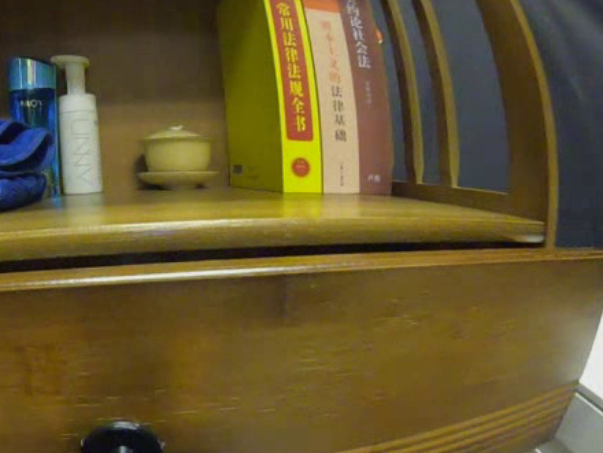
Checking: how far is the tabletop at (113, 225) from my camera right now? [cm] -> about 16 centimetres
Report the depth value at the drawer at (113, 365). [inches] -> about 5 inches
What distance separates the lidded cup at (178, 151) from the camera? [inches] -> about 17 inches
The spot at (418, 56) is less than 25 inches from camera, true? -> yes
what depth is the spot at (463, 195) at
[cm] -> about 35 centimetres
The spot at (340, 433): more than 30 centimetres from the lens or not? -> no
